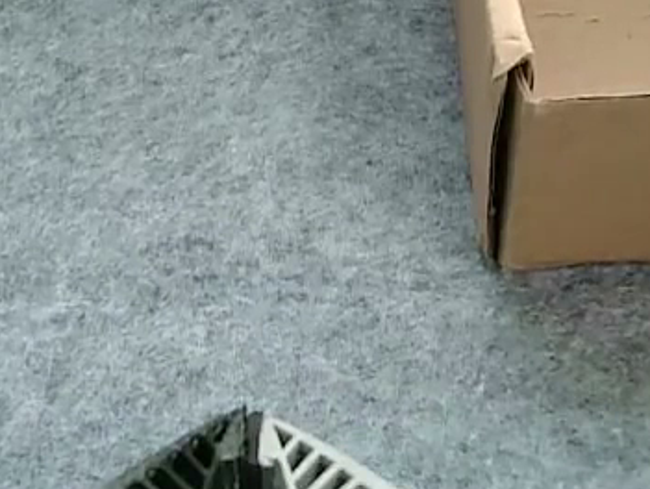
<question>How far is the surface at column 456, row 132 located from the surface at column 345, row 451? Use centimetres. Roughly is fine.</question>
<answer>9 centimetres</answer>
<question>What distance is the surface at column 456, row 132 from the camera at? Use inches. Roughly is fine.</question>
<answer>9 inches</answer>
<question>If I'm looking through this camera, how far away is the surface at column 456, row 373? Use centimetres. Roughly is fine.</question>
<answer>19 centimetres</answer>
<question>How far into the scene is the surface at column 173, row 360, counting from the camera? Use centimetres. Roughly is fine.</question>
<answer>20 centimetres</answer>
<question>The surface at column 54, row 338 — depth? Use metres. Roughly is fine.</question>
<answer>0.20 metres</answer>
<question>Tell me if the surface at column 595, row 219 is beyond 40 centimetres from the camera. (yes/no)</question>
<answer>No</answer>
